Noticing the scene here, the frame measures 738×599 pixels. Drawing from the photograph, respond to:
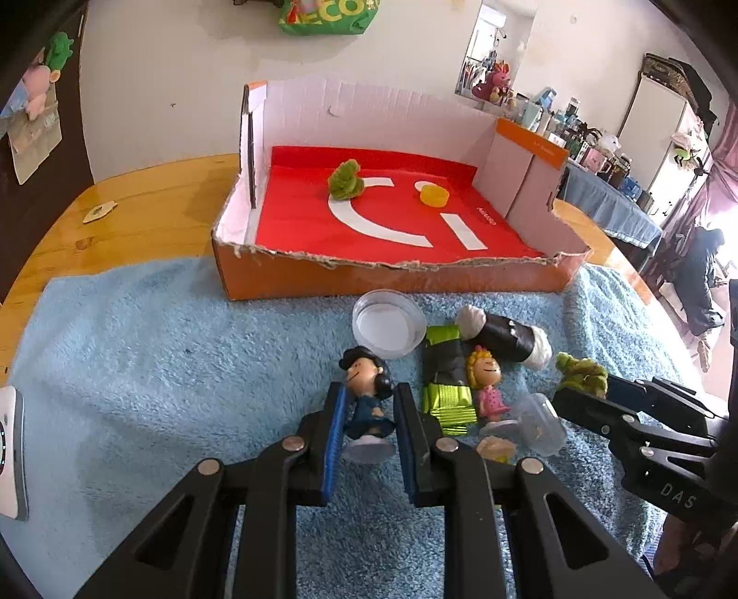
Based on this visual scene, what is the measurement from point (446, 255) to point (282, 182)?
181 mm

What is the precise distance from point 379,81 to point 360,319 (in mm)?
1214

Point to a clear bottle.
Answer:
[540, 422]

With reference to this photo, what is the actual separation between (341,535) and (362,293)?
0.427 feet

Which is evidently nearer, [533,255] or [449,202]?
[533,255]

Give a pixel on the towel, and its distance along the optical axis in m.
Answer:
(162, 369), 0.121 m

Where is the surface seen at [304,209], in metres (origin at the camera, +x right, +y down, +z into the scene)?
(-0.057, -0.096, 0.228)

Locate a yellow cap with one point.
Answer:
(435,195)

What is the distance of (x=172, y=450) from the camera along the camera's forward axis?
9.8cm

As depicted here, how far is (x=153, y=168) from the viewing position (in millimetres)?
285

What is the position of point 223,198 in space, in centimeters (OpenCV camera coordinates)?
(-14.7, -12.2, 23.9)

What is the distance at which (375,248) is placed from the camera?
204 millimetres

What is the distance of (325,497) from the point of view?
65 mm

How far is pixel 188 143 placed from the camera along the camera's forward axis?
2.838 ft

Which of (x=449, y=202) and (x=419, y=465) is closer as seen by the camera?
(x=419, y=465)

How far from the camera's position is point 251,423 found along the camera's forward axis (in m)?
0.116

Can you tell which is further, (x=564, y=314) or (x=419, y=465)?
(x=564, y=314)

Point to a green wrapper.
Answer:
[446, 390]

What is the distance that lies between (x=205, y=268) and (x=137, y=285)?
0.055m

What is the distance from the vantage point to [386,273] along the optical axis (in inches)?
5.85

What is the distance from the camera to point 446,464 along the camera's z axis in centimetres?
7.1

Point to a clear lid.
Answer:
(389, 328)

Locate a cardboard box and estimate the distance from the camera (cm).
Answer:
(392, 277), 15.4 cm
